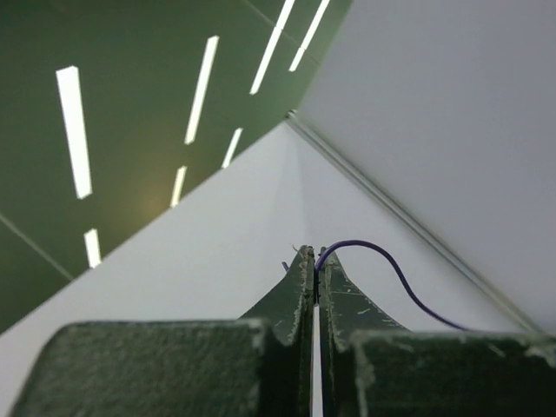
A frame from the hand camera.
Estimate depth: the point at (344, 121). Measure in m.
0.960
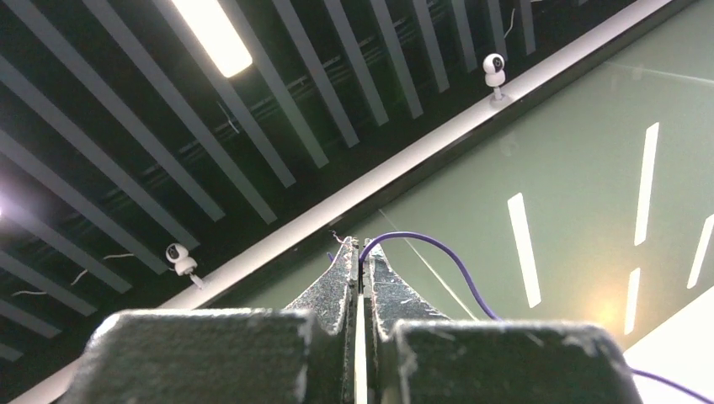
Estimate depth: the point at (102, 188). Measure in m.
1.129
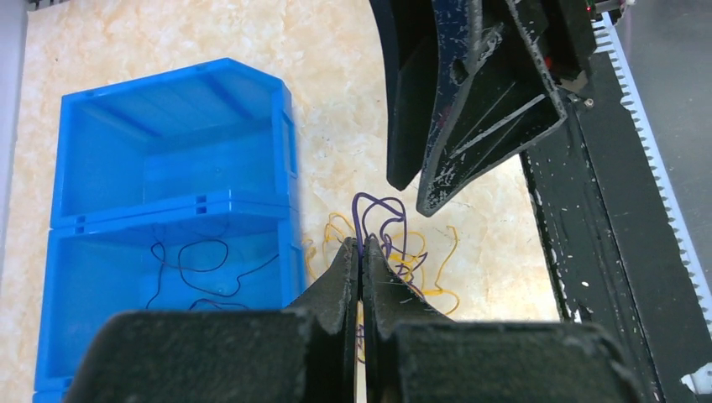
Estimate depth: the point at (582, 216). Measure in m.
0.378
